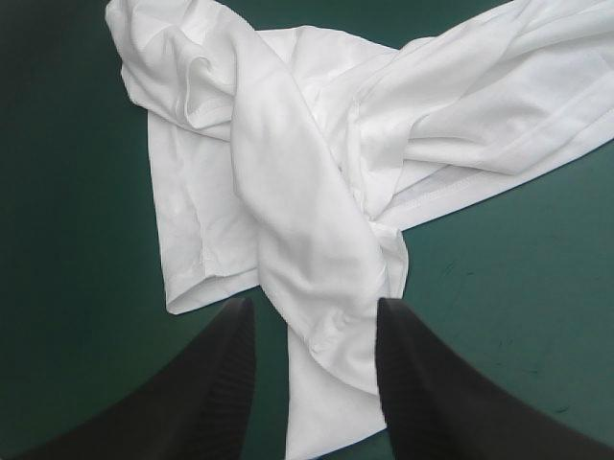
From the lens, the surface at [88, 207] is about 46.4 centimeters away.
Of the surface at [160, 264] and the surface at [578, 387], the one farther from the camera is the surface at [160, 264].
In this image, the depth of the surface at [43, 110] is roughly 55.3 centimeters.
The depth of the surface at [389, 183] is 36.8 centimeters.
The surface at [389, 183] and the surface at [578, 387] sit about 17.9 centimeters from each other.
